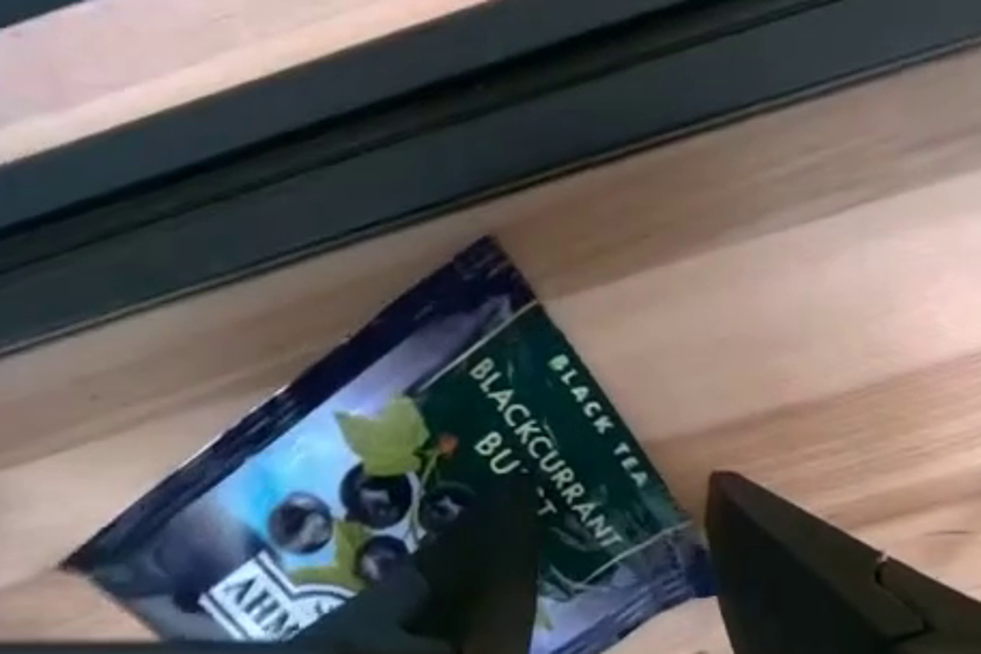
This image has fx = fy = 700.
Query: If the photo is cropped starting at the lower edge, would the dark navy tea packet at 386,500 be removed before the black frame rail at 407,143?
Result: yes
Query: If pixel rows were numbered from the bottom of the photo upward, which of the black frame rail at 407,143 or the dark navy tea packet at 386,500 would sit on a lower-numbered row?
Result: the dark navy tea packet
